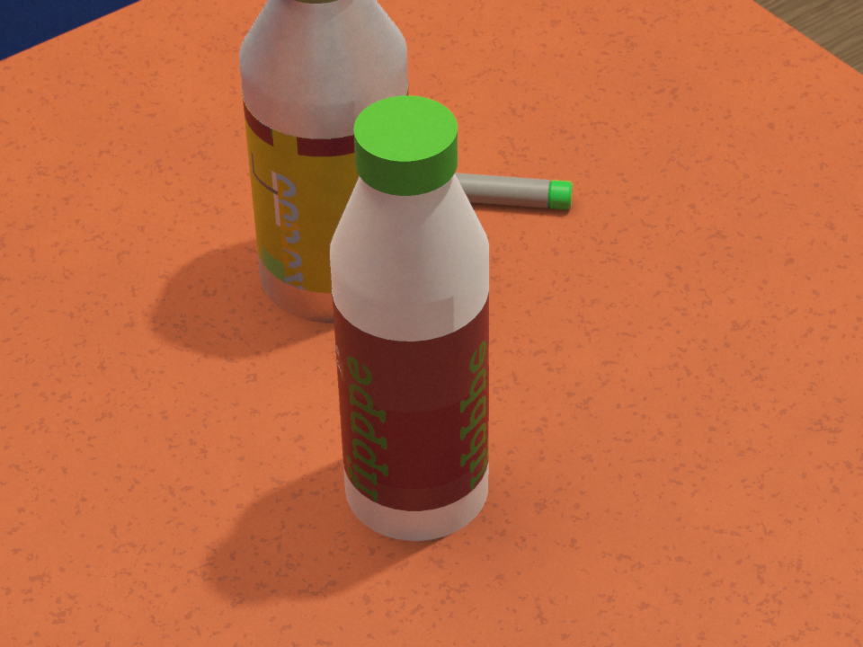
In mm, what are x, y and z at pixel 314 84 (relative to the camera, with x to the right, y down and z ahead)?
(-39, -79, 730)

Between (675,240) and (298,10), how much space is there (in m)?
0.19

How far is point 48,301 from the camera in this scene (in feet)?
2.67

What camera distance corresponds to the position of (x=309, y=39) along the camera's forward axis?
0.73 m

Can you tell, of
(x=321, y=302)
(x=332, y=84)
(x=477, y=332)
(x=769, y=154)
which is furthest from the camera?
(x=769, y=154)

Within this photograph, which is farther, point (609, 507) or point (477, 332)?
point (609, 507)

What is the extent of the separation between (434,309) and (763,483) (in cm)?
15.3

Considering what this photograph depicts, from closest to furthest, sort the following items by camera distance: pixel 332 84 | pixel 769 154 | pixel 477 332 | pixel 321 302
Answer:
pixel 477 332
pixel 332 84
pixel 321 302
pixel 769 154

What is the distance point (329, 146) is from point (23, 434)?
0.482 ft

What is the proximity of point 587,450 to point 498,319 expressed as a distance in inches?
2.80

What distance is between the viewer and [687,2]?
940 millimetres

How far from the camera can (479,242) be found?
66.2cm

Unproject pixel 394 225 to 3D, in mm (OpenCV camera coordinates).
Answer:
(-11, -29, 643)

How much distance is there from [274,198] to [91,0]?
1.447 feet

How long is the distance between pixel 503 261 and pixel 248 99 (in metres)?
0.13

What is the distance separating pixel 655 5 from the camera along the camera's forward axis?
3.078ft

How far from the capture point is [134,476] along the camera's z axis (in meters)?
0.75

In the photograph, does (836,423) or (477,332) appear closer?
(477,332)

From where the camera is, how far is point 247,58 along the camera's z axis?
74.4 cm

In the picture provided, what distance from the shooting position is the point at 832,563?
0.72 metres

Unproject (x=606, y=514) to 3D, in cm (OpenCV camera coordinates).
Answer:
(5.8, 6.4, 73.5)

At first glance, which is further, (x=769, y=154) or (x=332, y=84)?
(x=769, y=154)

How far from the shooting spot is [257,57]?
29.09 inches
